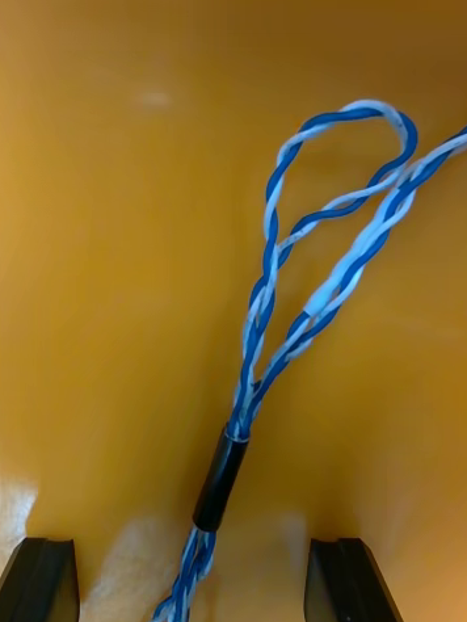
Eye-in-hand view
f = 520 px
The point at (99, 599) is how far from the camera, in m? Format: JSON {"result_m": 0.104}
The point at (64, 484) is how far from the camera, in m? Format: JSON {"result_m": 0.096}
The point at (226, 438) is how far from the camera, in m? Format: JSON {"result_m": 0.092}
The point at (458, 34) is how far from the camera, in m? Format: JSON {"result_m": 0.077}
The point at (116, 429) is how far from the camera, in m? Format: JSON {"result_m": 0.093}
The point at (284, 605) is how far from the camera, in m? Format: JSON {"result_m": 0.107}
